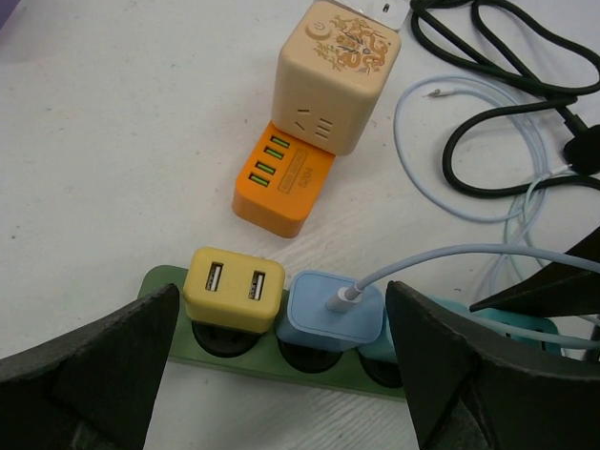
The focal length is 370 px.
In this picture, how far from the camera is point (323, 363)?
18.7cm.

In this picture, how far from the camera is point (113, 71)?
26.9cm.

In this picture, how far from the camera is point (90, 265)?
21.7cm.

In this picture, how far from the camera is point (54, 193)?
22.9cm.

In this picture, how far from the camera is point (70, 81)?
25.9cm.

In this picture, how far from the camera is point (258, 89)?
28.7cm.

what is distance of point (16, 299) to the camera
20.3cm.

